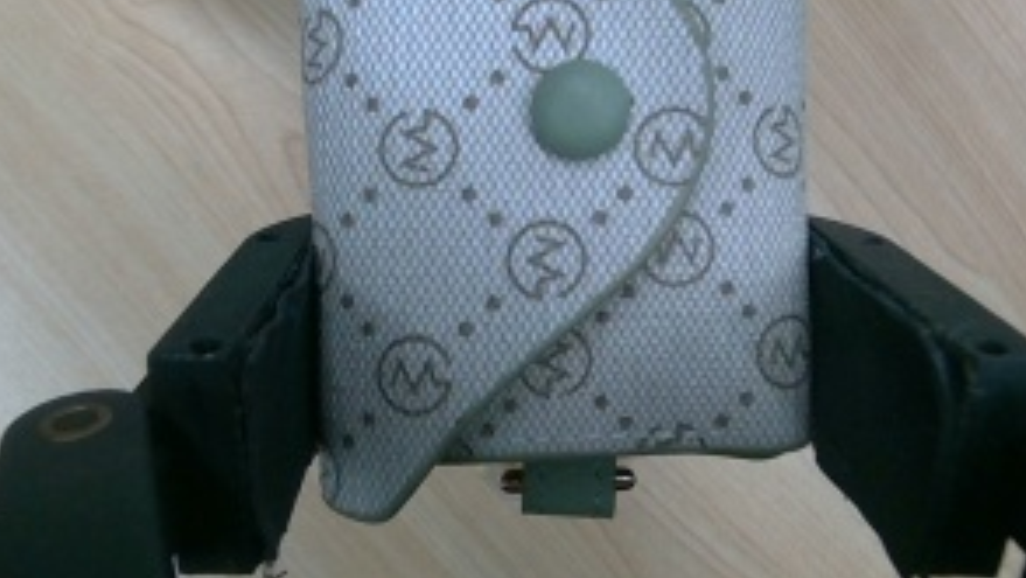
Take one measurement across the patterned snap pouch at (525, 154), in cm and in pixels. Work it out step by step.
Real span ≈ 5.3 cm
Endpoints: (313, 160), (803, 147)
Span in pixels = √((803 − 313)² + (160 − 147)²) = 490 px
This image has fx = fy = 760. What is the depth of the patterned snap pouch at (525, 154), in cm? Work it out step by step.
Depth = focal length × real span / span in pixels = 760 × 5.3 / 490 = 8.2 cm
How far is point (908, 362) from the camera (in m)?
0.07
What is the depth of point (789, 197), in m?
0.08
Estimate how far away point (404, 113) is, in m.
0.08
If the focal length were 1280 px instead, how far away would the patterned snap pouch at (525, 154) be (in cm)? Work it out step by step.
Depth = focal length × real span / span in pixels = 1280 × 5.3 / 490 = 13.8 cm
